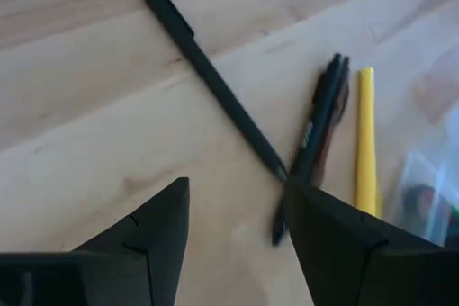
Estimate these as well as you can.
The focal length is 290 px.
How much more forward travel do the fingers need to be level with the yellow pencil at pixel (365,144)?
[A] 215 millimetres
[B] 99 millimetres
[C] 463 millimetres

[B] 99 millimetres

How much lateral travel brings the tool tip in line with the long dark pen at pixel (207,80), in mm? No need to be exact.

left 15 millimetres

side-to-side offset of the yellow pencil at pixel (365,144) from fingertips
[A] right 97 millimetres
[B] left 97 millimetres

[A] right 97 millimetres

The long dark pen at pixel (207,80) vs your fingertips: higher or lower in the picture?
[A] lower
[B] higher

[B] higher

